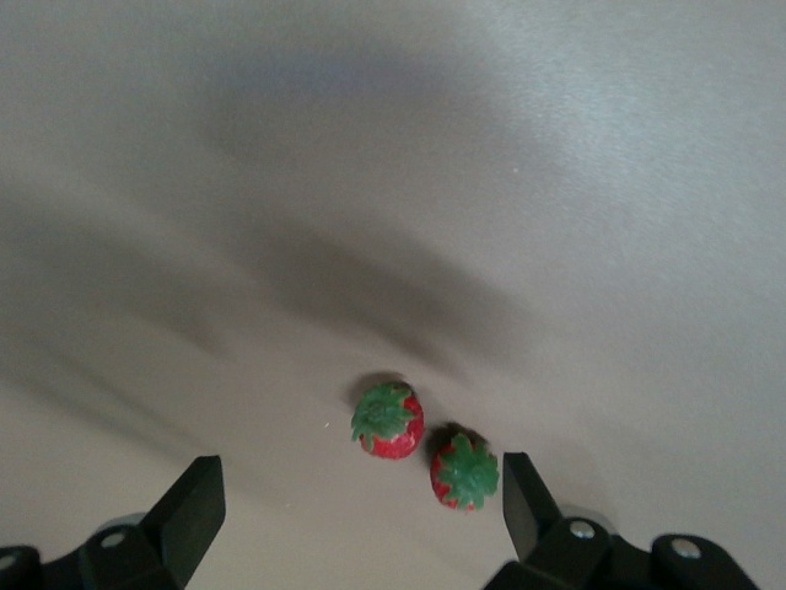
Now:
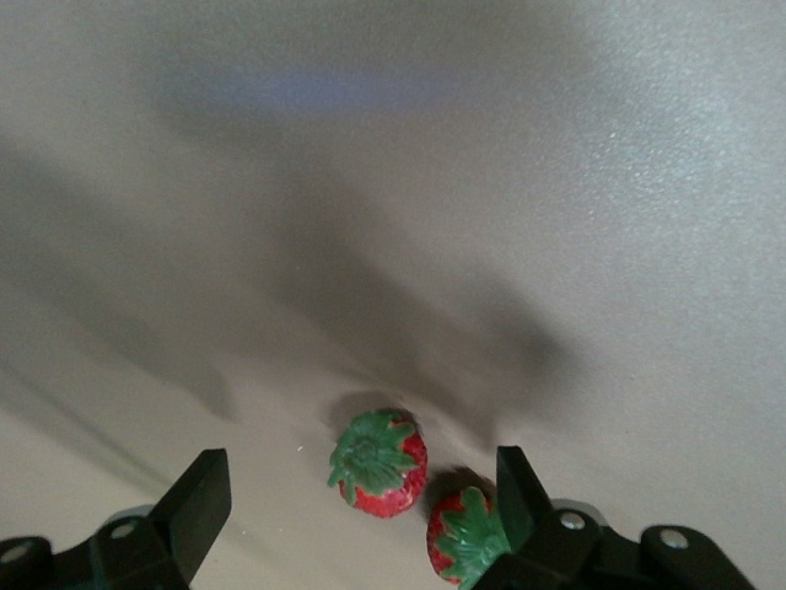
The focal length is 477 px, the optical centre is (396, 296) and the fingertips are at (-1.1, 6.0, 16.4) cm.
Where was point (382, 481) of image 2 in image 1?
[391, 428]
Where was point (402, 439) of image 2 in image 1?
[402, 399]
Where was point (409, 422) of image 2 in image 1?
[407, 389]
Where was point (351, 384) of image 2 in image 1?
[362, 366]
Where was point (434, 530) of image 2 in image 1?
[434, 468]
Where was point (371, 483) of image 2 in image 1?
[383, 432]
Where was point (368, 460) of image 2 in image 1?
[379, 416]
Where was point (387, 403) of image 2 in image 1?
[390, 378]
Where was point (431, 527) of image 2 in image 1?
[432, 467]
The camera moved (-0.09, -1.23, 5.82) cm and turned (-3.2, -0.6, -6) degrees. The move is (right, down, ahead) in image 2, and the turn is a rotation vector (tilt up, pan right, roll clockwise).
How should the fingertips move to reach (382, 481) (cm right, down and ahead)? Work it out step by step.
Same point in image 1: (391, 428)
Lens distortion: small
With the camera's turn undone = (391, 428) rotated by (3.2, 0.6, 6) degrees = (384, 399)
Shift in y = 399 - 481 = -82 px
Pixels from centre = 399 - 296 = 103 px
Depth = (focal length × move down - pixels from centre × move ahead) / shift = (477 × (-1.23) - 103 × 5.82) / (-82) = (-586.71 - 599.46) / (-82) = -1186.17 / (-82) = 14.5 cm
Right of the camera = (x - centre x) × depth / focal length = (382 - 396) × 14.5 / 477 = -0.4 cm
Down from the camera = (y - centre y) × depth / focal length = (481 - 296) × 14.5 / 477 = 5.6 cm
From the fingertips = (right, down, depth) - fingertips = (-0.4, 5.6, 14.5) - (-1.1, 6.0, 16.4) = (0.7, -0.4, -1.9) cm
Between the fingers? yes
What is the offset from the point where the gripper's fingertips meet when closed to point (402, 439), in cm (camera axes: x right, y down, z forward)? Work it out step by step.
Same point in image 1: (402, 399)
Lens distortion: small
With the camera's turn undone = (402, 399) rotated by (3.2, 0.6, 6) degrees = (398, 372)
Shift in y = 372 - 439 = -67 px
Pixels from centre = 372 - 296 = 76 px
Depth = (focal length × move down - pixels from centre × move ahead) / shift = (477 × (-1.23) - 76 × 5.82) / (-67) = (-586.71 - 442.32) / (-67) = -1029.03 / (-67) = 15.4 cm
Right of the camera = (x - centre x) × depth / focal length = (402 - 396) × 15.4 / 477 = 0.2 cm
Down from the camera = (y - centre y) × depth / focal length = (439 - 296) × 15.4 / 477 = 4.6 cm
From the fingertips = (right, down, depth) - fingertips = (0.2, 4.6, 15.4) - (-1.1, 6.0, 16.4) = (1.3, -1.4, -1.0) cm
Between the fingers? maybe
